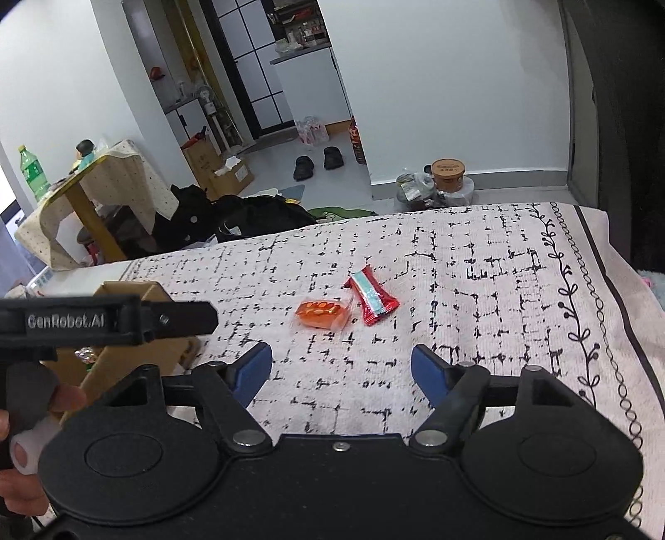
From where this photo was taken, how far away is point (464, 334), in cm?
I'd estimate 22.8 centimetres.

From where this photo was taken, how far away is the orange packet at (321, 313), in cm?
I'd estimate 27.8 centimetres.

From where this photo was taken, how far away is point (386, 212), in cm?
I'd estimate 128.5 centimetres.

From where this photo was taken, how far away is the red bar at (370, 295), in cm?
I'd estimate 28.1 centimetres.

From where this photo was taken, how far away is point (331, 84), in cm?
I'd estimate 209.8 centimetres.

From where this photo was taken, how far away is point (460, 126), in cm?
I'd estimate 107.7 centimetres.

